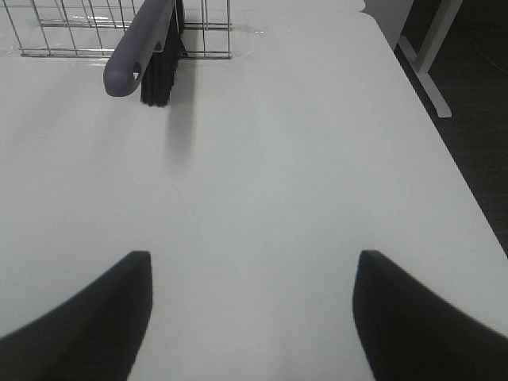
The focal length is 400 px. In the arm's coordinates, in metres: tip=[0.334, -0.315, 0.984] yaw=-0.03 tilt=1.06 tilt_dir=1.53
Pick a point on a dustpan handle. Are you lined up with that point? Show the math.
Dustpan handle: at (144, 37)
Spot straight below the gripper: below the image
Gap right in the image ≈ -0.099 m
Gap up in the image ≈ 0.301 m
Image right, in the arm's axes = (cos(yaw), sin(yaw)) = (cos(-0.03), sin(-0.03)) = (1.000, -0.030)
Image up, in the arm's axes = (-sin(yaw), cos(yaw)) = (0.030, 1.000)
Move = gap right × image right + gap up × image up = -0.099 × (1.000, -0.030) + 0.301 × (0.030, 1.000) = (-0.090, 0.304) m
Target = tip + move = (0.334, -0.315) + (-0.090, 0.304) = (0.244, -0.011) m
Length of the move = √((-0.090)² + 0.304²) = 0.317 m
Lined up (within 0.02 m)? 0.317 ≥ 0.02, so no
